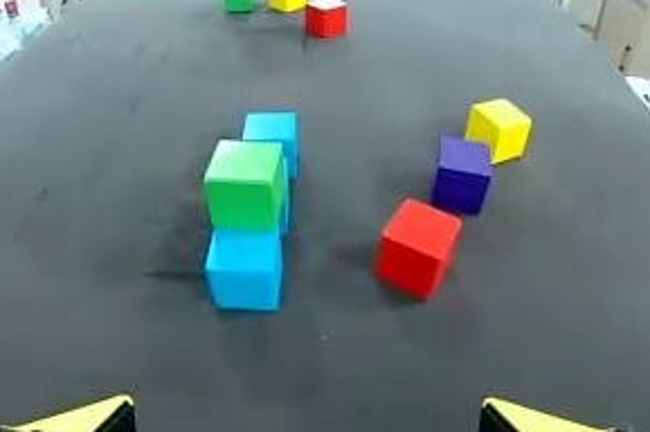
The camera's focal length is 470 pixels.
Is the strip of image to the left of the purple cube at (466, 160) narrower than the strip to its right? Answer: no
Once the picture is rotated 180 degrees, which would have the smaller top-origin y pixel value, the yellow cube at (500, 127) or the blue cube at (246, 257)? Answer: the blue cube
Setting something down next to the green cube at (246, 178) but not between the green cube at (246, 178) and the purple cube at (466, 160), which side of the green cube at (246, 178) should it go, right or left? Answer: left
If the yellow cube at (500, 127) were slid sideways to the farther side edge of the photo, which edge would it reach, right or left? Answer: left
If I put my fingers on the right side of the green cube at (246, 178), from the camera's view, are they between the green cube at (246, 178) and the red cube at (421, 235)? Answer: yes
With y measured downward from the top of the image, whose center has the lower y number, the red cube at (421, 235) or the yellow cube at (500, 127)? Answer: the yellow cube
